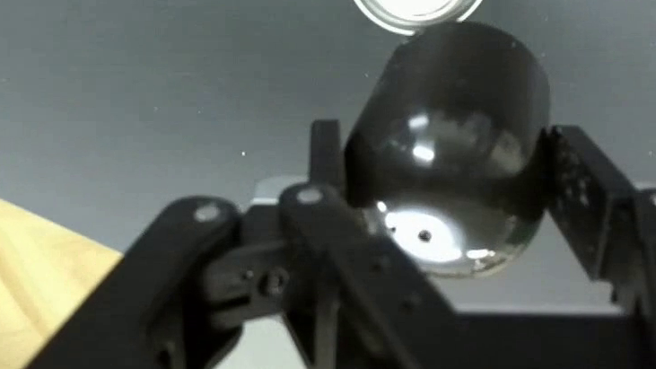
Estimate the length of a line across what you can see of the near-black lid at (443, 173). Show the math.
Physical size ≈ 6.5 cm
Opposite edges: (439, 276), (450, 22)
Size in pixels = √((450 − 439)² + (276 − 22)²) = 254 px
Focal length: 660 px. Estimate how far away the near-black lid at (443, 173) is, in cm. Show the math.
Depth = focal length × physical size ÷ size in pixels = 660 × 6.5 ÷ 254 = 16.9 cm
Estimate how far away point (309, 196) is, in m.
0.122
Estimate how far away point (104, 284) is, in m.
0.097
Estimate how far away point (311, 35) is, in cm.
40.3
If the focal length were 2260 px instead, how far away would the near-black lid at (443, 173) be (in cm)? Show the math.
Depth = focal length × physical size ÷ size in pixels = 2260 × 6.5 ÷ 254 = 57.8 cm
